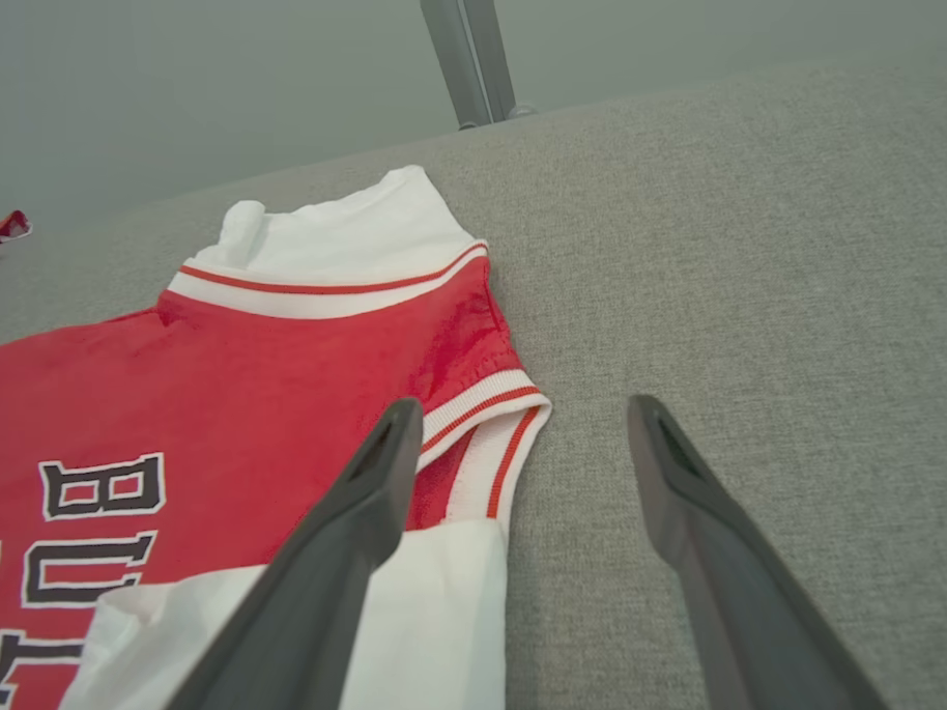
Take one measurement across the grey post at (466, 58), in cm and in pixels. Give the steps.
Actual size ≈ 7.4 cm
Endpoints: (439, 65), (504, 50)
Apparent size = √((504 - 439)² + (65 - 50)²) = 67 px
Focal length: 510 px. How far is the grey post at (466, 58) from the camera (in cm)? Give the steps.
Depth = focal length · actual size / apparent size = 510 · 7.4 / 67 = 56.3 cm
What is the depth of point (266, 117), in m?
0.622
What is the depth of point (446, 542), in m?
0.146
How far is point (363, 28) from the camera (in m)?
0.542
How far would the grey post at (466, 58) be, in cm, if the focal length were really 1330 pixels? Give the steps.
Depth = focal length · actual size / apparent size = 1330 · 7.4 / 67 = 146.9 cm
